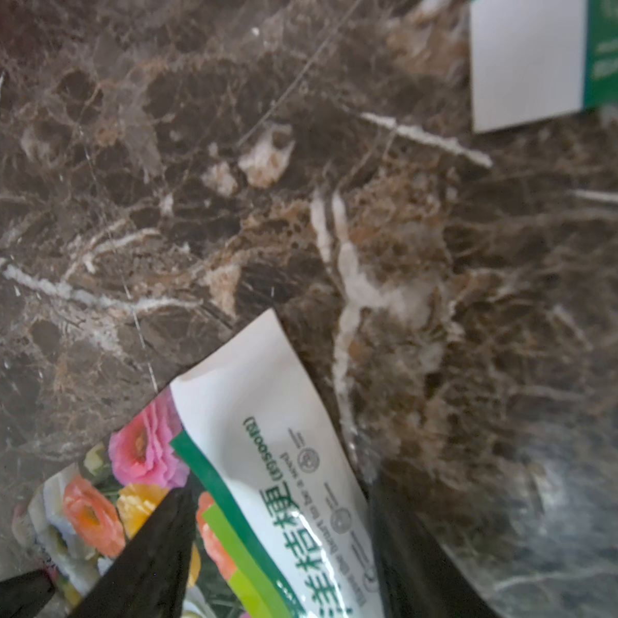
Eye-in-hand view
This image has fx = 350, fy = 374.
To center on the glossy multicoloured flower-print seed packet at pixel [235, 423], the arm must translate left.
